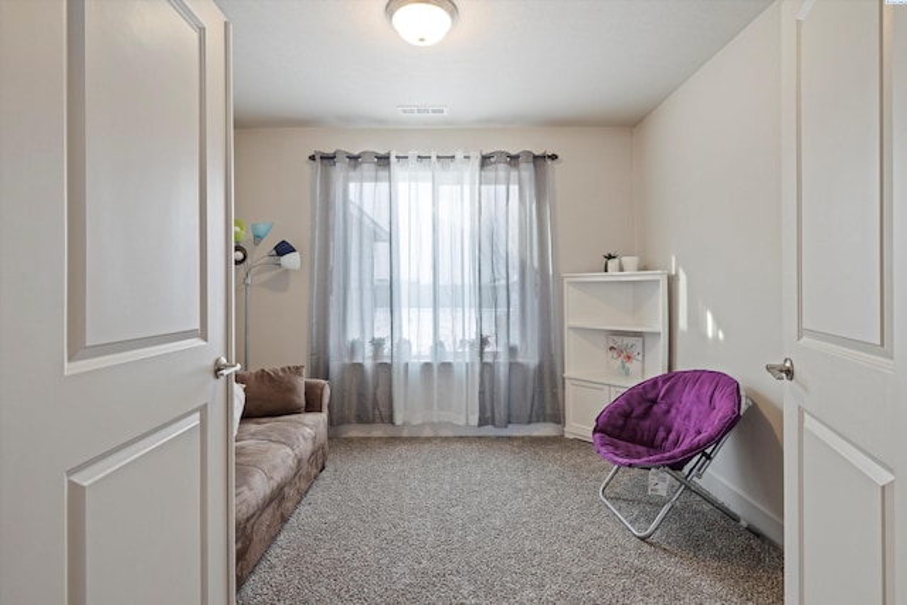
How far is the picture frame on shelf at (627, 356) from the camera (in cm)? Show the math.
Opposite edges: (624, 335), (624, 378)
Real span ~ 33.2 cm
Span in pixels = 378 - 335 = 43 px
Focal length ~ 500 px
Distance = focal length * real span / span in pixels = 500 * 33.2 / 43 = 386.0 cm
